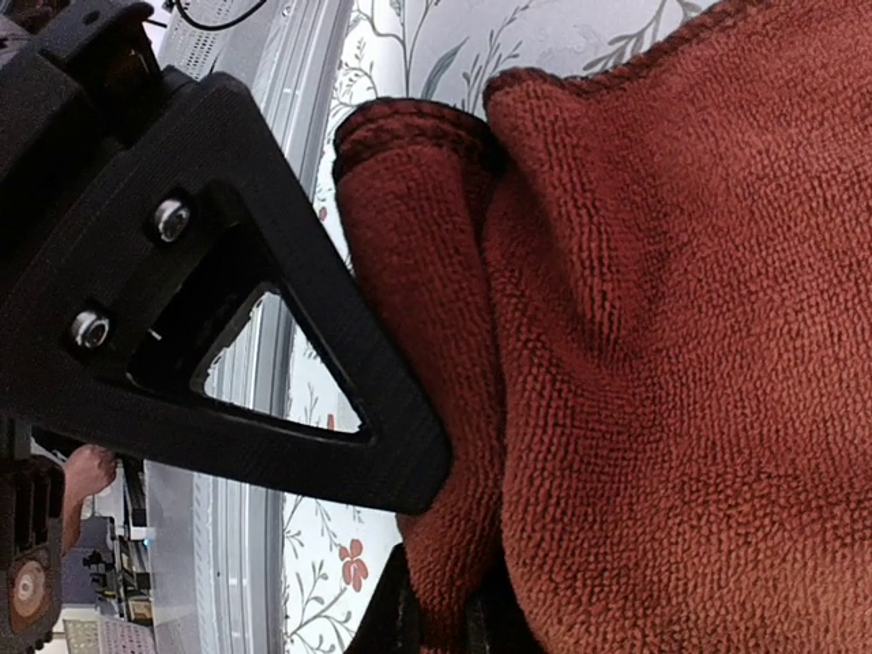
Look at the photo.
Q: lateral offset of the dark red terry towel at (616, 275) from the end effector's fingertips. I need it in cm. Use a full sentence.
Relative to the jaws, the side-to-side position of the dark red terry towel at (616, 275) is 2.6cm right.
